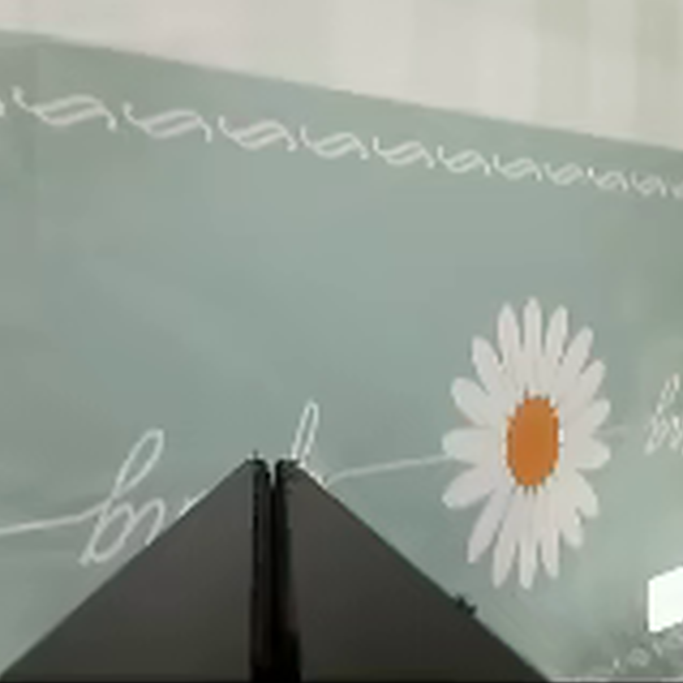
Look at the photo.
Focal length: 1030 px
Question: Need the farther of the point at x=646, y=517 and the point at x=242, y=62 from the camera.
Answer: point at x=646, y=517

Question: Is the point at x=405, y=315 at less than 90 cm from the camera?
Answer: Yes.

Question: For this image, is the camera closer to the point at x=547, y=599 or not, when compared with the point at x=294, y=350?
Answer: No.

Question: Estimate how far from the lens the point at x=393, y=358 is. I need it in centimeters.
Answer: 38.1

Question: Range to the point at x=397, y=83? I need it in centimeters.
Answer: 37.7

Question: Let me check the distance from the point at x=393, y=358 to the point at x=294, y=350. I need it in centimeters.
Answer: 4.9

